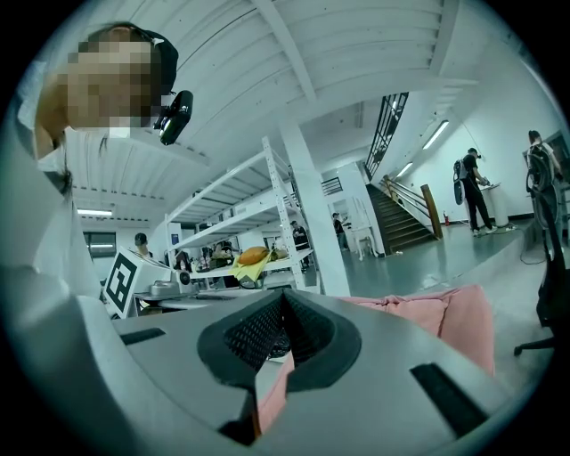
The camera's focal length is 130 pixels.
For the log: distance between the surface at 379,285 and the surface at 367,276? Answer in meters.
approximately 0.42 m

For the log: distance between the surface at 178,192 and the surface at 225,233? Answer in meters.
approximately 2.25 m

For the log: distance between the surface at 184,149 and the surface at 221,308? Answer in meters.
approximately 2.45 m

